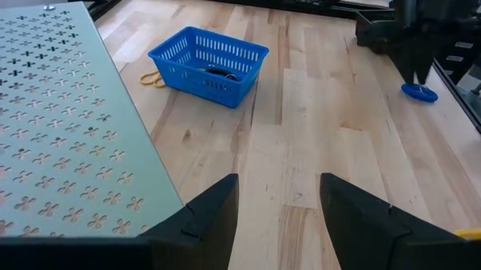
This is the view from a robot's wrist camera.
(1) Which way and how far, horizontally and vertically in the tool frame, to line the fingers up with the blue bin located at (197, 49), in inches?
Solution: left by 4.6in, up by 1.8in
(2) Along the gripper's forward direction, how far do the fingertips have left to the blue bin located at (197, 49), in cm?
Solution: roughly 37.8cm
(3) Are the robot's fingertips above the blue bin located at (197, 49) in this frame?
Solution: no
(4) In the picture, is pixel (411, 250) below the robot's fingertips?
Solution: yes
